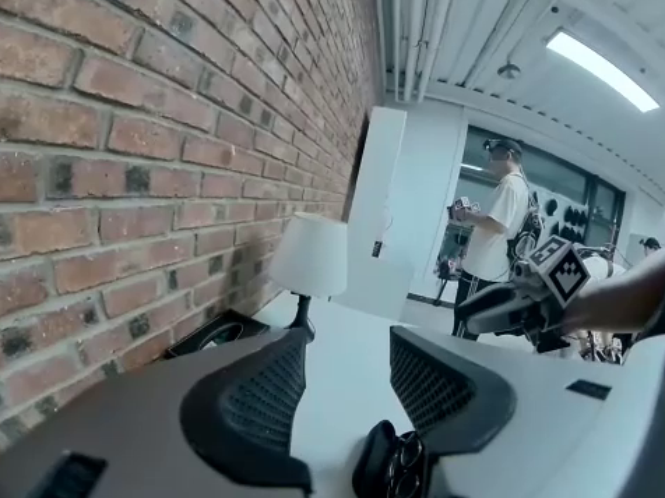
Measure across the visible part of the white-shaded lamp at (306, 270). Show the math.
True size ≈ 19.8 cm
Opposite edges: (274, 256), (346, 288)
Size in pixels = √((346 − 274)² + (288 − 256)²) = 79 px
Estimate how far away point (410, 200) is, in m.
2.656
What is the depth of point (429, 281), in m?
2.751
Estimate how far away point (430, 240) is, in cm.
268.0
